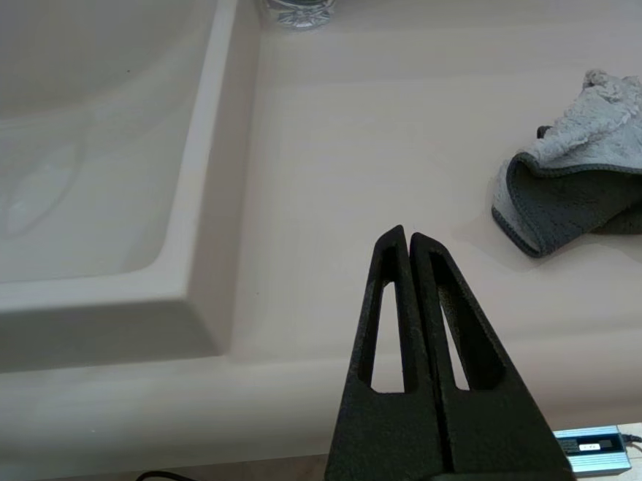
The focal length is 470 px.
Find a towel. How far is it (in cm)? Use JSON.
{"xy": [605, 172], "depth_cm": 25.7}
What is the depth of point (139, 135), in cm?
37.6
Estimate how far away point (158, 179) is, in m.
0.339
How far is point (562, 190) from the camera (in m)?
0.253
